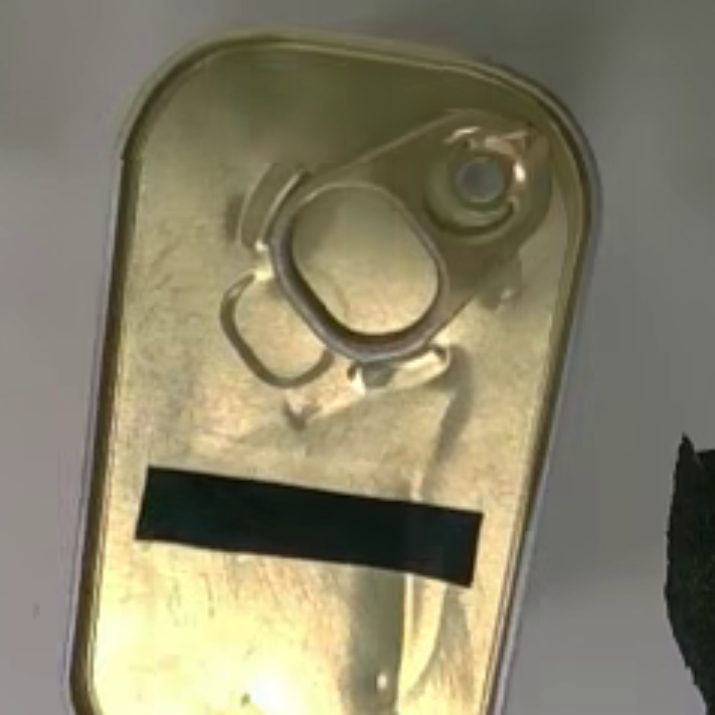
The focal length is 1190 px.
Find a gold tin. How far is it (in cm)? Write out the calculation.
Pixel: (408, 435)
Endpoints: (96, 396), (543, 471)
Span in the image = √((543 - 96)² + (471 - 396)²) = 453 px
Physical span ≈ 5.9 cm
Distance from the camera = focal length · physical span / span in the image = 1190 · 5.9 / 453 = 15.5 cm
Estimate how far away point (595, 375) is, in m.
0.20
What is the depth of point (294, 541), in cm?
15.3
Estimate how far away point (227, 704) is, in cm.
15.8
